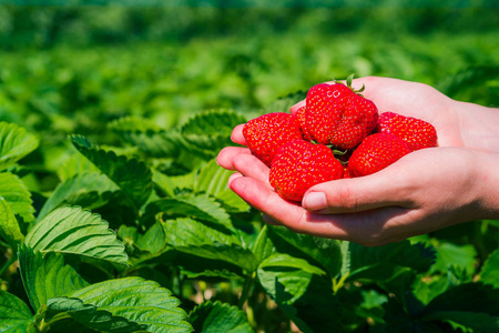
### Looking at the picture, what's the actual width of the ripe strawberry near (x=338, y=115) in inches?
1.8

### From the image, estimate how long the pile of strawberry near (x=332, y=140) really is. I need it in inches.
4.7

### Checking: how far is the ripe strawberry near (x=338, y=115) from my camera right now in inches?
19.6

